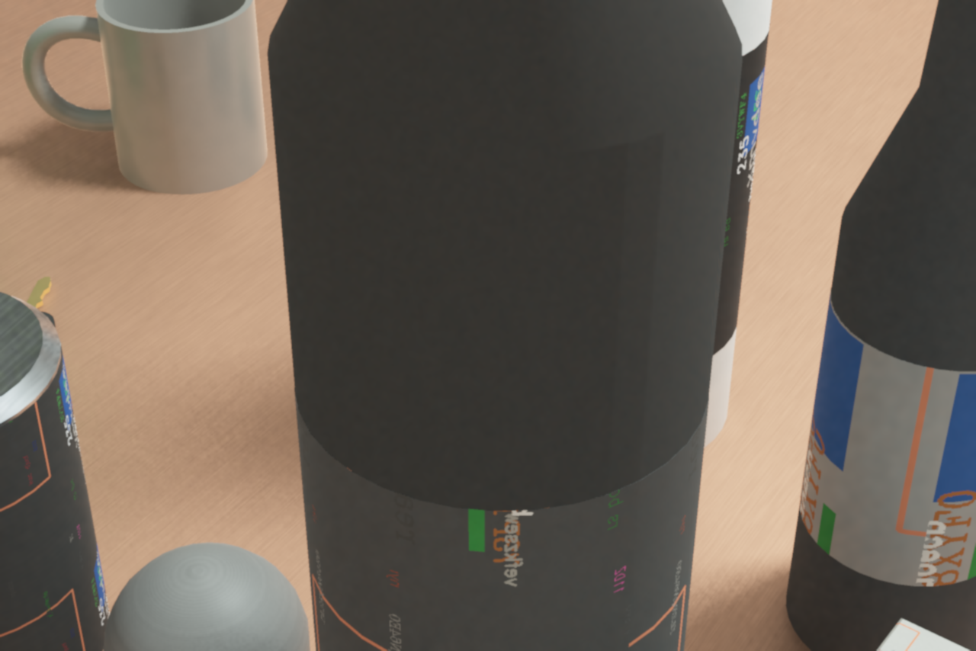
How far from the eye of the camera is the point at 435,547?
0.33 meters

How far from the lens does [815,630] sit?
1.614 ft

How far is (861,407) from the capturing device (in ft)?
1.45

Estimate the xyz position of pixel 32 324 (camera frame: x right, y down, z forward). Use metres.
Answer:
(-0.123, 0.000, 0.445)

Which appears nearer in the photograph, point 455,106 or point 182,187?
point 455,106

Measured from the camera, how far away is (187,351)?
0.62 m

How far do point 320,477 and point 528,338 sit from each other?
68 millimetres

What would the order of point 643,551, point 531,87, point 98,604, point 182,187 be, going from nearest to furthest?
point 531,87 → point 643,551 → point 98,604 → point 182,187

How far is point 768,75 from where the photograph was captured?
2.658 ft

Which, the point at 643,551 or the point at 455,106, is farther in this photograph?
the point at 643,551

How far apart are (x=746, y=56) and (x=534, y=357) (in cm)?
22.4

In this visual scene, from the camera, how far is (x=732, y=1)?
1.557 feet

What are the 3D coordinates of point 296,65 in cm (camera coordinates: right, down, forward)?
(-3.4, -4.6, 28.9)

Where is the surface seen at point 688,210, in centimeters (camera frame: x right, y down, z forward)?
(3.6, -2.1, 29.4)

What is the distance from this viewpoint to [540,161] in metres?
0.27

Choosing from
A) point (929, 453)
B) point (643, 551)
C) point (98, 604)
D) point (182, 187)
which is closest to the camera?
point (643, 551)

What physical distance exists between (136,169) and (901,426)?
0.40m

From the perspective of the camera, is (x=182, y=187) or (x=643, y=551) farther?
(x=182, y=187)

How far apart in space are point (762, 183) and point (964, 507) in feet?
0.98

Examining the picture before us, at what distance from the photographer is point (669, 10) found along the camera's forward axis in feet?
0.92

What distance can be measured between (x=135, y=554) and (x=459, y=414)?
0.846 feet

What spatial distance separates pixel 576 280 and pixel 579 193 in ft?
0.06

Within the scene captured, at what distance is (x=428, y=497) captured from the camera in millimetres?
318
